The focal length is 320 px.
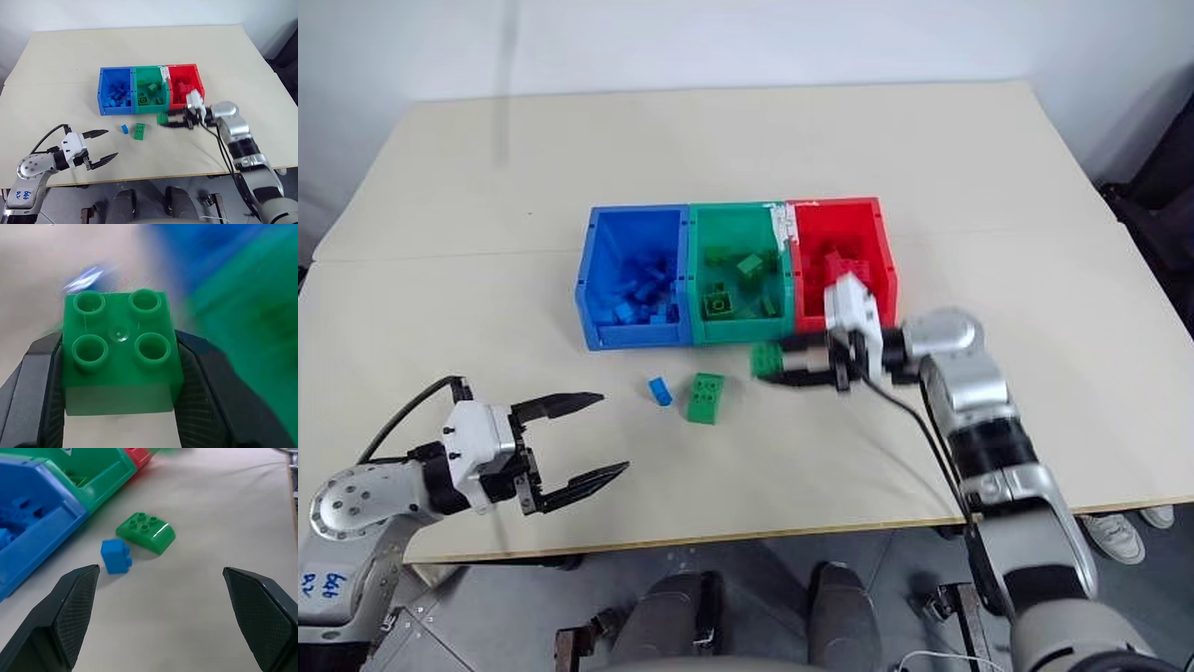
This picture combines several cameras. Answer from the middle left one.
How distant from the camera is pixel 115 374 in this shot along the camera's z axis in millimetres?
80

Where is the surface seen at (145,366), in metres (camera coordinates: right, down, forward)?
(-0.001, 0.007, 0.080)

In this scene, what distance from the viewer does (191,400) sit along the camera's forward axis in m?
0.077

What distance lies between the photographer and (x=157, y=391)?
3.25 inches

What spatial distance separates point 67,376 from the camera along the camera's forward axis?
0.079 meters

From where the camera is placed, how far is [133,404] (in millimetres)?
88

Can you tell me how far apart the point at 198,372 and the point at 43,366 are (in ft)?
0.114

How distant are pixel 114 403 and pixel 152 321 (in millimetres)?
25

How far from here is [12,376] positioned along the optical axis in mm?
68

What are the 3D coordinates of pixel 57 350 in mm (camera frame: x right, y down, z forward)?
(-24, 4, 80)

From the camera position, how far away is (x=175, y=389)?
83 millimetres

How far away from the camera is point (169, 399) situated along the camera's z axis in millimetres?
87

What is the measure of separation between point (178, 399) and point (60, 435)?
0.105 feet

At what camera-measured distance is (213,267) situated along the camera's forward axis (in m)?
0.186

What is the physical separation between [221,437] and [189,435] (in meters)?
0.018

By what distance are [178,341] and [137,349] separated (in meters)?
0.014

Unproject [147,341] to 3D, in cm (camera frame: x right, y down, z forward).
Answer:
(-0.1, 0.1, 8.4)
